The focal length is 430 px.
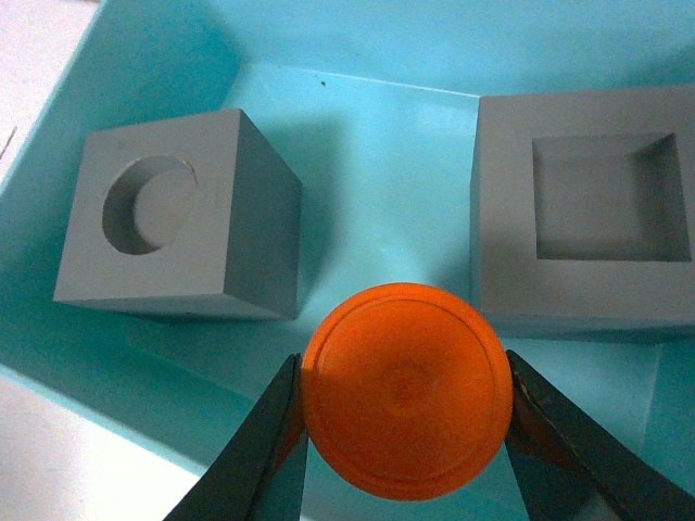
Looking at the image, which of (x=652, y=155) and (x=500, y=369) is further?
(x=652, y=155)

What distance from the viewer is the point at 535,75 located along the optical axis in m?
0.233

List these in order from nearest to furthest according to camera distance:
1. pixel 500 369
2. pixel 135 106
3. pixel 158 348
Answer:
1. pixel 500 369
2. pixel 135 106
3. pixel 158 348

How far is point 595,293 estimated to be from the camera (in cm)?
14.8

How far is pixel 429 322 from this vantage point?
0.299ft

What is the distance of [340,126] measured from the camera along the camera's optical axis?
285 mm

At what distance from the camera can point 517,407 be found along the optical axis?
0.278ft

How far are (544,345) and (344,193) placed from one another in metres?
0.143

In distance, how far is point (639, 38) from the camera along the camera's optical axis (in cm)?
19.3

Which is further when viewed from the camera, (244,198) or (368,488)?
(244,198)

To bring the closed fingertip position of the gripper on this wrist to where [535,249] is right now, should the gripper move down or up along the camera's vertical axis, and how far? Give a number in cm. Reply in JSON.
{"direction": "up", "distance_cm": 2.9}

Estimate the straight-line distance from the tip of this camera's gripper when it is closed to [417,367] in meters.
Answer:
0.012

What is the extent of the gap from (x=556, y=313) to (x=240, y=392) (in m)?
0.178

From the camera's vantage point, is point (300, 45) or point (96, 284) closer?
point (96, 284)

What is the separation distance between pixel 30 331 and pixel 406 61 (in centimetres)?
25.1

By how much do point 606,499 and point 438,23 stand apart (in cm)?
22.8

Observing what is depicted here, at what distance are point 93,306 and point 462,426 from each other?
0.639 ft

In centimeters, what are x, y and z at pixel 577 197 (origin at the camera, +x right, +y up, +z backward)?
(8.9, 2.7, -16.7)

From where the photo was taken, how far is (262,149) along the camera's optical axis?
8.92 inches

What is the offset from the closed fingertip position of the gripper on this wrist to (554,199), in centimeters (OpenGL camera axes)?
(7.3, 4.9, -6.8)

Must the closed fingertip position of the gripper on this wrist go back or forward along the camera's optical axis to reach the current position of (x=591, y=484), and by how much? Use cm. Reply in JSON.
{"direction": "back", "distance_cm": 3.6}

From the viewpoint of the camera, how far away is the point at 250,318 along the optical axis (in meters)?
0.248

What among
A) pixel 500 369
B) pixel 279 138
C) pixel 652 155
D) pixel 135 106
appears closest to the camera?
pixel 500 369

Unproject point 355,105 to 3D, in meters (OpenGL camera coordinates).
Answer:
(0.005, 0.106, -0.286)

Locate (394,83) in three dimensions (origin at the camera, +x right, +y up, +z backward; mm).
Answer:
(30, 120, -283)

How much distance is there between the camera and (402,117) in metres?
0.276
